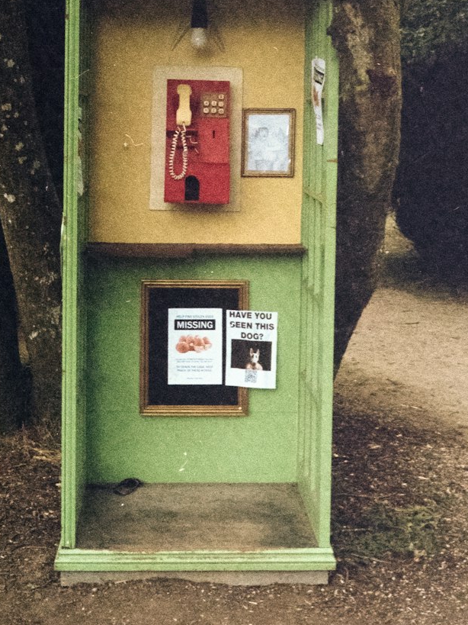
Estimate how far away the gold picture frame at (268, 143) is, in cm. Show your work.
Opposite edges: (268, 109), (268, 176)
Real size ~ 31.7 cm
Size in pixels = 176 - 109 = 67 px
Focal length ~ 1140 px
Depth = focal length * real size / size in pixels = 1140 * 31.7 / 67 = 539.4 cm
